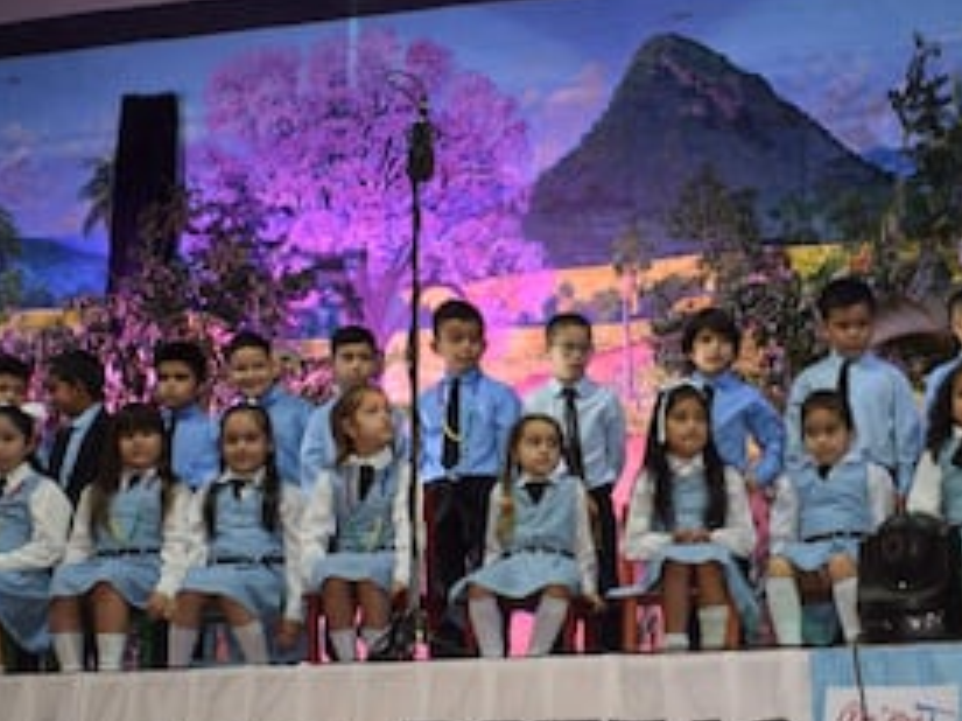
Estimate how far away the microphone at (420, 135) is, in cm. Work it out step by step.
Edge pixels: (422, 94), (422, 185)
True span across the line of sight ≈ 28.1 cm
Span in the image = 185 − 94 = 91 px
Focal length ≈ 1990 px
Depth = focal length × true span ÷ span in the image = 1990 × 28.1 ÷ 91 = 614.5 cm
